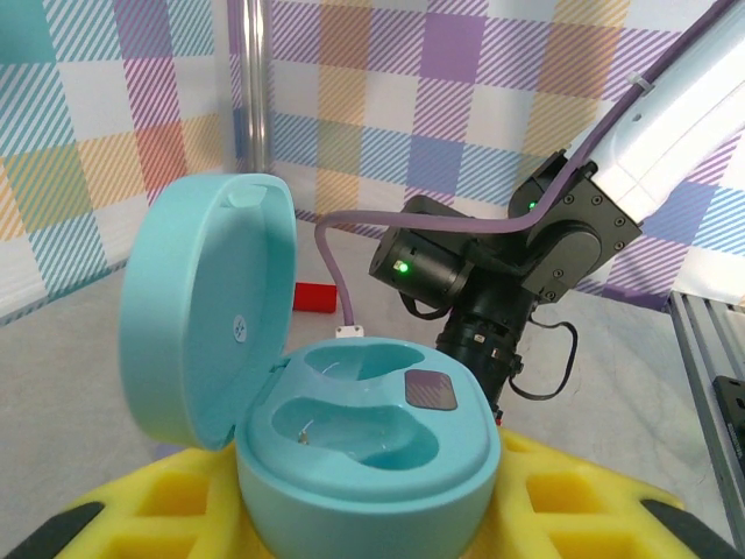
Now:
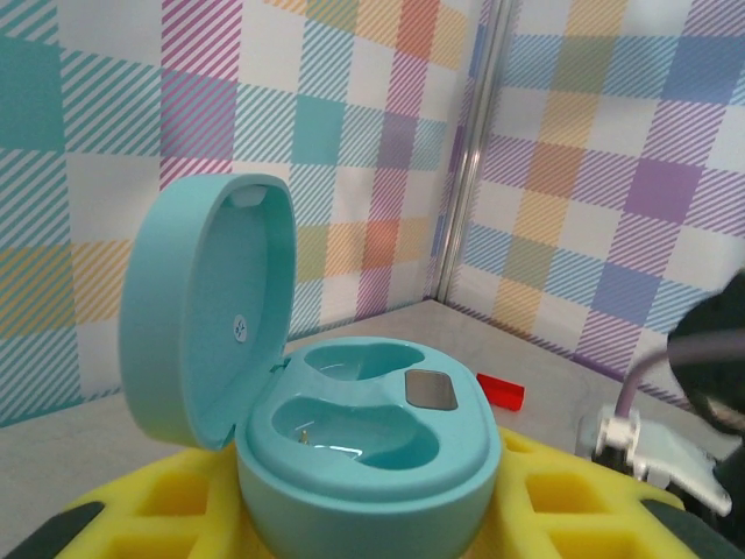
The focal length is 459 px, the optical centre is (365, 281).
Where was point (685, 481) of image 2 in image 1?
hidden
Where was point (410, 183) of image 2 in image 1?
[181, 74]
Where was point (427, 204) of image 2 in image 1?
[214, 97]
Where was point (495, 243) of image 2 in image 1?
[302, 132]
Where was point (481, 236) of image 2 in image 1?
[287, 126]
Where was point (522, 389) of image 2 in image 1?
[334, 288]
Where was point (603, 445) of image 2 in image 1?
hidden
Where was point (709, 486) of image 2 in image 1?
hidden
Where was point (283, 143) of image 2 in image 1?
out of view
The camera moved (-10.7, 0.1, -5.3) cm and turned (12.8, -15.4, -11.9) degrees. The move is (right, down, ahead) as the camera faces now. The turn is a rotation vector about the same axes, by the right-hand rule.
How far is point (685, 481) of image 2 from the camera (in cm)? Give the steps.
In image 1: hidden, so can't triangulate
Depth ≈ 26.0 cm
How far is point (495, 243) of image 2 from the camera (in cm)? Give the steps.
In image 1: (302, 132)
Lens distortion: small
Without the rotation = (302, 132) rotated by (-12.8, 15.4, 11.9) degrees = (446, 242)
Shift in x = 446 - 495 = -49 px
Pixels from centre = 446 - 365 = 81 px
Depth = (focal length × move right - pixels from centre × move ahead) / shift = (459 × (-10.7) - 81 × (-5.3)) / (-49) = (-4911.3 - (-429.3)) / (-49) = -4482 / (-49) = 91.5 cm
